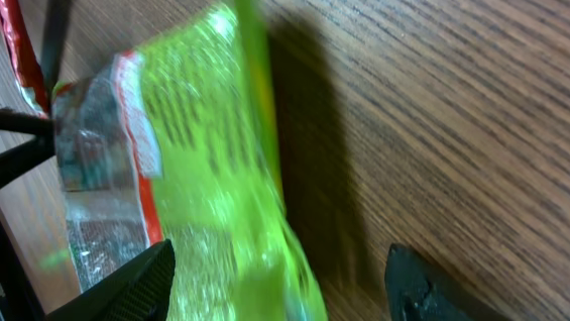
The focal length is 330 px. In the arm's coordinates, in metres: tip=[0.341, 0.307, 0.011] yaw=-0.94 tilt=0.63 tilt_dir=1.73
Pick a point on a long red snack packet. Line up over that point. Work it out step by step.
Long red snack packet: at (30, 88)
Where the gripper would land: (292, 248)
Gap right in the image ≈ -0.204 m
Gap up in the image ≈ 0.048 m
Image right, in the arm's axes = (cos(yaw), sin(yaw)) = (cos(-0.94), sin(-0.94)) = (0.590, -0.808)
Image up, in the arm's axes = (-sin(yaw), cos(yaw)) = (0.808, 0.590)
Move = gap right × image right + gap up × image up = -0.204 × (0.590, -0.808) + 0.048 × (0.808, 0.590) = (-0.082, 0.193) m
Target = tip + move = (0.341, 0.307) + (-0.082, 0.193) = (0.259, 0.500) m
Length of the move = √((-0.082)² + 0.193²) = 0.210 m
Lined up before moving (within 0.02 m)? 0.210 ≥ 0.02, so no
